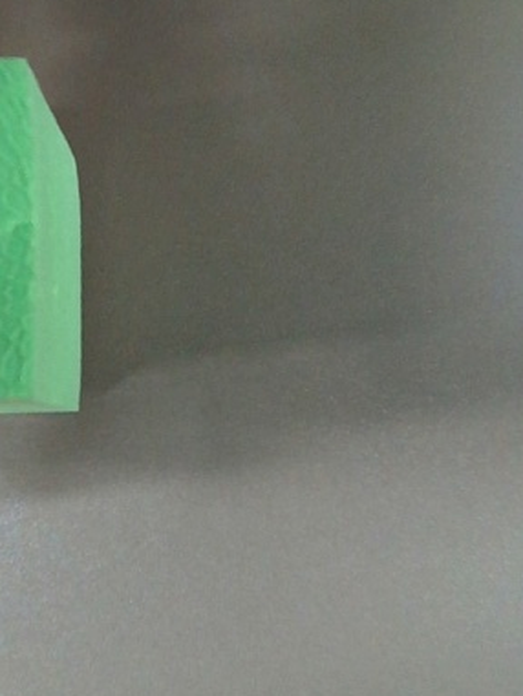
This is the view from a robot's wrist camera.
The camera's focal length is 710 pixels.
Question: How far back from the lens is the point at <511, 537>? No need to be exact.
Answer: 199 mm

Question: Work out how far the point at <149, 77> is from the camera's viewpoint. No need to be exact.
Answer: 190 mm

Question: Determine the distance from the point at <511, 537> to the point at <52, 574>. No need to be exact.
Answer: 122 mm

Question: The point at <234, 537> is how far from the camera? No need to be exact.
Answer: 187 mm

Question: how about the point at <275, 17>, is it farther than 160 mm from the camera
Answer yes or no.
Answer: Yes

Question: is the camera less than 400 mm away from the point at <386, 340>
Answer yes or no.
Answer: Yes

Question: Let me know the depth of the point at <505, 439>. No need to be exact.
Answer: 200 mm

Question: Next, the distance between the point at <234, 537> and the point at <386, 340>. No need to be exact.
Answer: 67 mm

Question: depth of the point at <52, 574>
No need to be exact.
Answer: 180 mm

